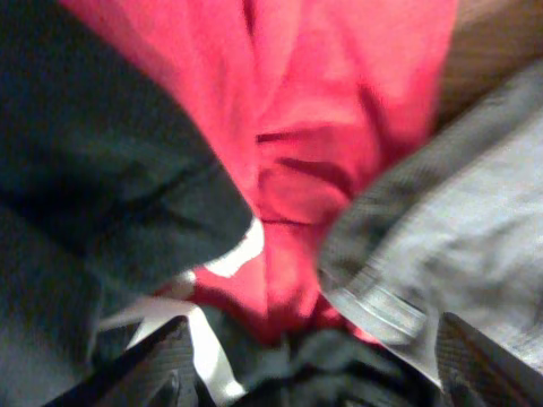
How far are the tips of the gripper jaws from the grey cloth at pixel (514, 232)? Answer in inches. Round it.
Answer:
about 4 in
